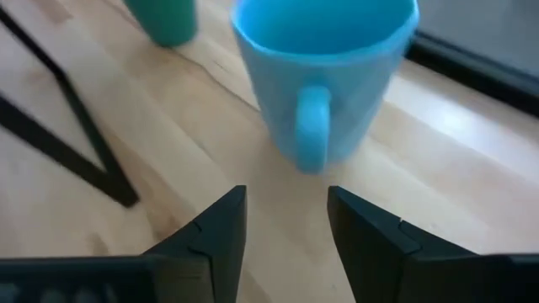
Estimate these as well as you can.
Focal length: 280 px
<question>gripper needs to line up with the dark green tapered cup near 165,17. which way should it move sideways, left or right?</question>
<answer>Left.</answer>
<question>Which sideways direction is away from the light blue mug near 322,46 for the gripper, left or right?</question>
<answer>Left.</answer>
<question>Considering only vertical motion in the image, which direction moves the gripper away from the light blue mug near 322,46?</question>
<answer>Down.</answer>
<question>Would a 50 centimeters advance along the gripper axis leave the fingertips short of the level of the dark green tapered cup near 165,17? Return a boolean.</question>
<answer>False</answer>
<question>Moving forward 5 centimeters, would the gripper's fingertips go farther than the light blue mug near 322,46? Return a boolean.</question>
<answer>False</answer>
